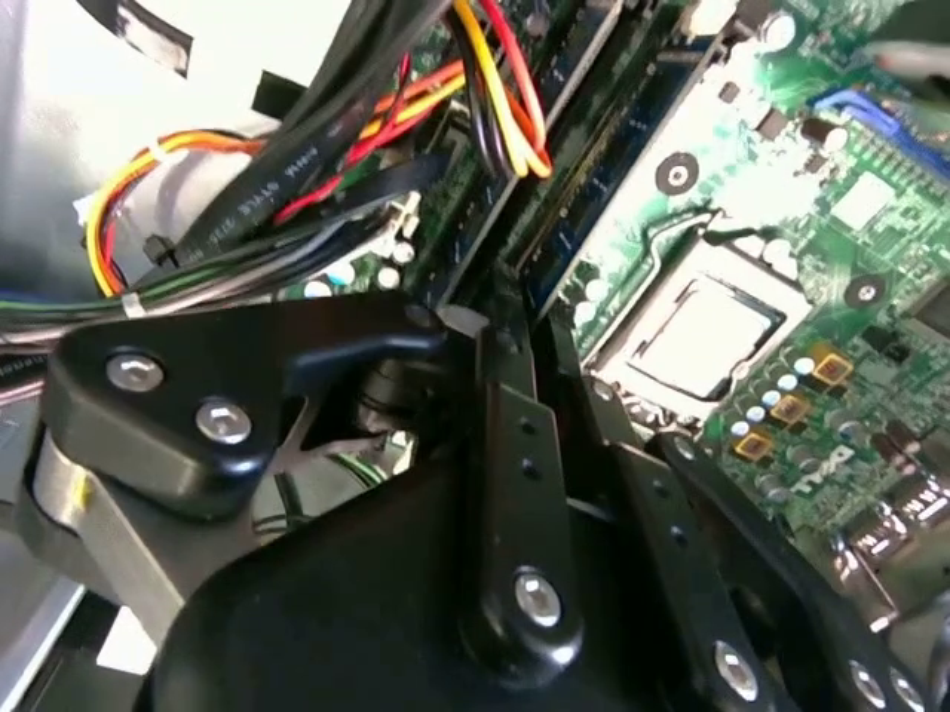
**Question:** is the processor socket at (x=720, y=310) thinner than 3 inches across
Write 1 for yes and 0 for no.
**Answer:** 1

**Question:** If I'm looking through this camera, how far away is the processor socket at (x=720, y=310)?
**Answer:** around 17.5 centimetres

